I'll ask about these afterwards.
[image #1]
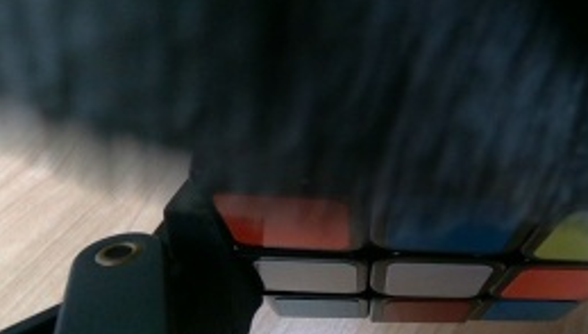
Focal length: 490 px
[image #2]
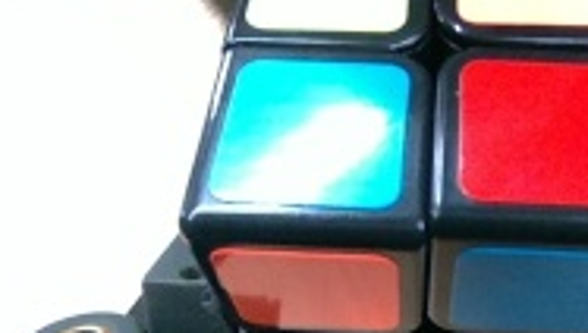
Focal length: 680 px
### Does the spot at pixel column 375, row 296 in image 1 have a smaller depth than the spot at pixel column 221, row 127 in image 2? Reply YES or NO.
NO.

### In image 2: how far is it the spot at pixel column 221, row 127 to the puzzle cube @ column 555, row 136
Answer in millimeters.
24 mm.

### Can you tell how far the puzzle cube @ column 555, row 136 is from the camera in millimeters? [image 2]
46 mm.

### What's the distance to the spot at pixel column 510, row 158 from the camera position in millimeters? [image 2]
46 mm.

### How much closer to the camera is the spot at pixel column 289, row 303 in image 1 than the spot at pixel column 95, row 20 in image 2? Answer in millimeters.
228 mm.

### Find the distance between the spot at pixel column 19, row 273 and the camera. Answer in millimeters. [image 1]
198 mm.

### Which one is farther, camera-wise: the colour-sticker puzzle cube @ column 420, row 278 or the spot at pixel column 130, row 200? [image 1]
The spot at pixel column 130, row 200.

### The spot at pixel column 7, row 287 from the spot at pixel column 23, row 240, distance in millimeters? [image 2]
18 mm.

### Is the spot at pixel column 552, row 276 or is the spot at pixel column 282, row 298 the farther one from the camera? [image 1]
The spot at pixel column 282, row 298.

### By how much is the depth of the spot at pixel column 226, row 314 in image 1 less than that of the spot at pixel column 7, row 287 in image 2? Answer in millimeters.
149 mm.

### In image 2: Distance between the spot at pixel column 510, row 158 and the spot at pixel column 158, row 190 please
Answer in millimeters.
198 mm.

